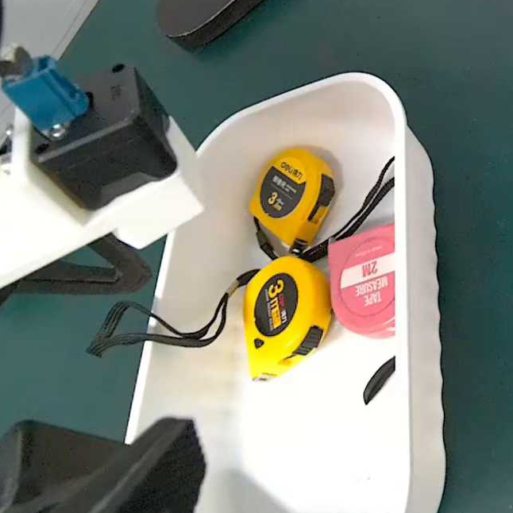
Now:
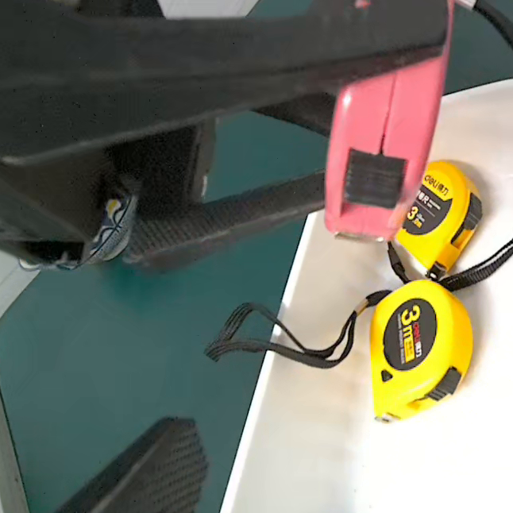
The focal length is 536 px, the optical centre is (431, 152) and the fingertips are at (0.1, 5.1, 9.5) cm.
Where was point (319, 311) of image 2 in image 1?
[191, 299]
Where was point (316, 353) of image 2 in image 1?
[191, 335]
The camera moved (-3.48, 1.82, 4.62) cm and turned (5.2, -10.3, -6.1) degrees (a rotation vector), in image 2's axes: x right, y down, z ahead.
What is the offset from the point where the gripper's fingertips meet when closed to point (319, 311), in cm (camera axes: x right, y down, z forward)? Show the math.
Match in image 1: (191, 299)
Lens distortion: small
Without the rotation = (191, 299) rotated by (-5.2, 10.3, 6.1) degrees = (279, 321)
Shift in x = 279 − 319 = -40 px
Pixels from centre = 279 − 431 = -152 px
Depth = (focal length × move right − pixels from centre × move ahead) / shift = (536 × (-3.48) − (-152) × 4.62) / (-40) = (-1865.28 − (-702.24)) / (-40) = -1163.04 / (-40) = 29.1 cm
Right of the camera ≈ -6.1 cm
Down from the camera ≈ 8.1 cm
Offset = (right, down, depth) − fingertips = (-6.1, 8.1, 29.1) − (0.1, 5.1, 9.5) = (-6.2, 3.0, 19.6) cm
Between the fingers? no
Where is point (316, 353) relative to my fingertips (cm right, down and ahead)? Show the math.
Match in image 1: (191, 335)
Lens distortion: small
Without the rotation = (191, 335) rotated by (-5.2, 10.3, 6.1) degrees = (274, 356)
Shift in x = 274 − 316 = -42 px
Pixels from centre = 274 − 431 = -157 px
Depth = (focal length × move right − pixels from centre × move ahead) / shift = (536 × (-3.48) − (-157) × 4.62) / (-42) = (-1865.28 − (-725.34)) / (-42) = -1139.94 / (-42) = 27.1 cm
Right of the camera ≈ -5.8 cm
Down from the camera ≈ 9.5 cm
Offset = (right, down, depth) − fingertips = (-5.8, 9.5, 27.1) − (0.1, 5.1, 9.5) = (-5.9, 4.4, 17.6) cm
Between the fingers? no
